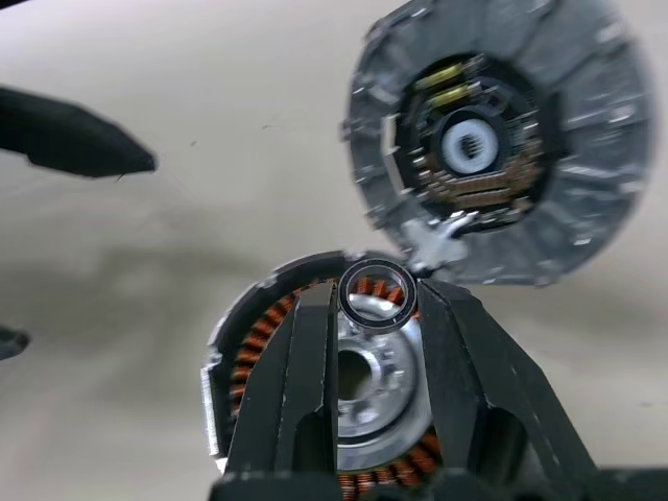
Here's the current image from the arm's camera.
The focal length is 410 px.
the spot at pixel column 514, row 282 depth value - 5.0 inches
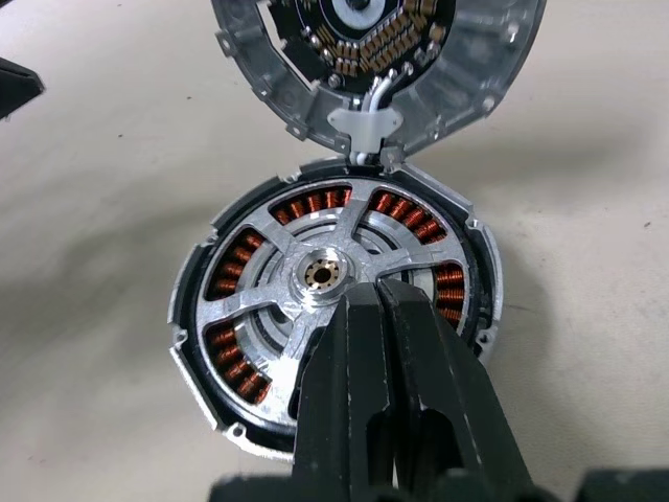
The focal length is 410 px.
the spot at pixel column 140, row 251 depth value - 7.1 inches
